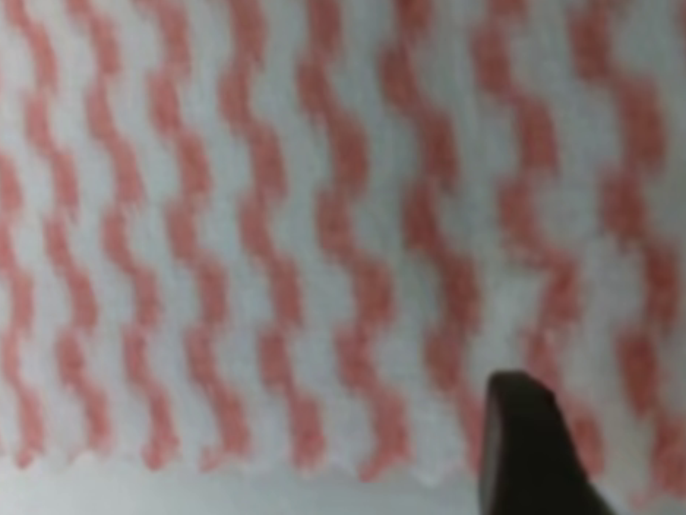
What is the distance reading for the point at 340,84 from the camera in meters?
0.146

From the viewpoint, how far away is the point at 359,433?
0.156 metres

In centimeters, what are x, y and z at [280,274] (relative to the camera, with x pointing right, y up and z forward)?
(-1.1, -0.3, 15.6)

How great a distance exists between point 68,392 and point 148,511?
2.9 centimetres

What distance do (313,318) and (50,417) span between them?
0.064 meters

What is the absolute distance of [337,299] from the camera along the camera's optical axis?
152 mm

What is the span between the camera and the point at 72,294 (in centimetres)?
17.3

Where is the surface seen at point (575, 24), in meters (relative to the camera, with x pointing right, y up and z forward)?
(0.034, 0.034, 0.132)

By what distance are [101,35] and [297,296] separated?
0.060 meters

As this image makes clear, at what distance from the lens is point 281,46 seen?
148 millimetres

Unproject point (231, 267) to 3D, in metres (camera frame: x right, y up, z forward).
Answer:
(-0.020, -0.002, 0.159)

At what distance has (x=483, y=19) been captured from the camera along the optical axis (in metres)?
0.136

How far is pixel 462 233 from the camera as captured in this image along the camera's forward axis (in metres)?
0.143

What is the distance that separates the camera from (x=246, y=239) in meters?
0.157

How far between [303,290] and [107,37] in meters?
0.059

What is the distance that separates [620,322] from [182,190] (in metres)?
0.078

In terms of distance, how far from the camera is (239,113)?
0.503 feet

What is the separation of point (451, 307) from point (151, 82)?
0.219ft
